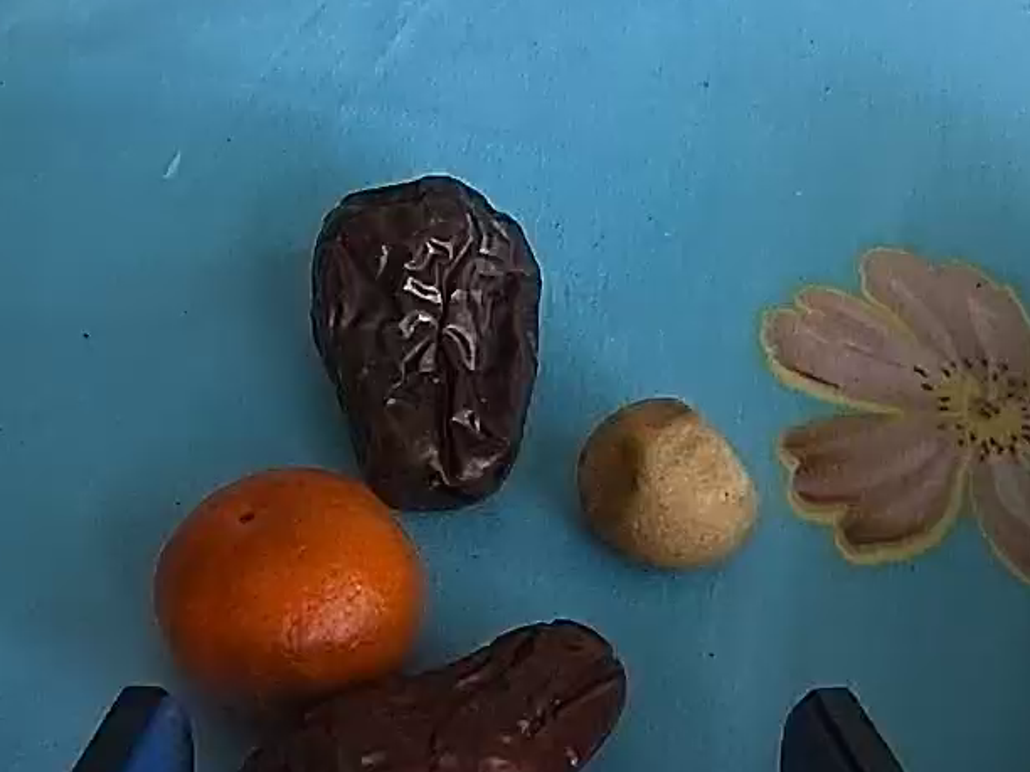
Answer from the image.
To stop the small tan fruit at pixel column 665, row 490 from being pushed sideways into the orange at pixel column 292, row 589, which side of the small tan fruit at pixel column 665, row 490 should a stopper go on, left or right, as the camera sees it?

left

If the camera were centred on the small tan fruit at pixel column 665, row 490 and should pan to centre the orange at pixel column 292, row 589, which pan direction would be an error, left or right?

right

